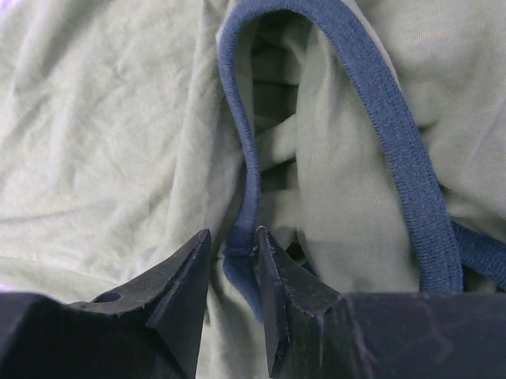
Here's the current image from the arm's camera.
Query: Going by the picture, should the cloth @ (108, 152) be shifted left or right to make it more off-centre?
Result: Left.
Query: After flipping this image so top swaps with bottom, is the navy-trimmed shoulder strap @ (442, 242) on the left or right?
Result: Right.
